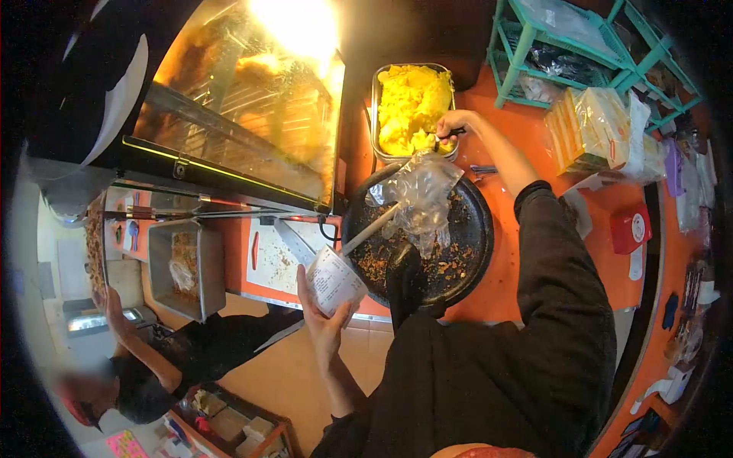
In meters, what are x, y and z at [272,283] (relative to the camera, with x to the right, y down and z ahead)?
(-0.296, 0.141, 0.656)

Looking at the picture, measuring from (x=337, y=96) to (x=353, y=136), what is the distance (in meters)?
0.142

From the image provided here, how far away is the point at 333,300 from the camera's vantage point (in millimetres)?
344

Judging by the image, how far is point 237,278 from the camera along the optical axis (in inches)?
27.34

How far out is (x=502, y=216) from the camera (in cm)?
52.0

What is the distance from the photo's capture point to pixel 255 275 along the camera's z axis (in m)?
0.675

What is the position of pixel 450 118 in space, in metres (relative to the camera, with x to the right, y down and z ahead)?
(0.173, -0.258, 0.442)

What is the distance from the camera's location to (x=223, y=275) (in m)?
0.697

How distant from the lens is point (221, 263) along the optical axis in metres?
0.699

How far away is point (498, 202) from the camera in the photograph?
1.708 ft

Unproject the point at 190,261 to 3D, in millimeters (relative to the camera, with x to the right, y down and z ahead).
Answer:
(-730, 98, 744)

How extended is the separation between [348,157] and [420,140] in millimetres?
209

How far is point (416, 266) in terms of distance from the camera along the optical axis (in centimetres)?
53.3

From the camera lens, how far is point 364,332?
141.4 cm
